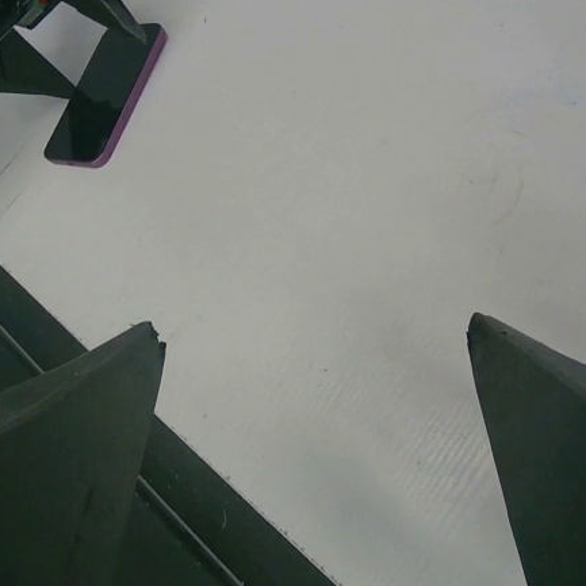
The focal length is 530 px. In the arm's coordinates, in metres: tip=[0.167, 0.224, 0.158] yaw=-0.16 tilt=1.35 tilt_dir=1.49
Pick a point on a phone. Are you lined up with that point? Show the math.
Phone: pixel (94, 119)
Where the gripper would land, going straight down: (407, 419)
Error right in the picture ≈ -0.248 m
Error up in the picture ≈ 0.261 m
Picture right, in the arm's axes = (cos(yaw), sin(yaw)) = (cos(-0.16), sin(-0.16)) = (0.987, -0.159)
Picture up, in the arm's axes = (-sin(yaw), cos(yaw)) = (0.159, 0.987)
Move = error right × picture right + error up × picture up = -0.248 × (0.987, -0.159) + 0.261 × (0.159, 0.987) = (-0.203, 0.297) m
Goal = tip + move = (0.167, 0.224) + (-0.203, 0.297) = (-0.036, 0.521) m
Distance to move = √((-0.203)² + 0.297²) = 0.360 m
Lined up (within 0.02 m)? 0.360 ≥ 0.02, so no
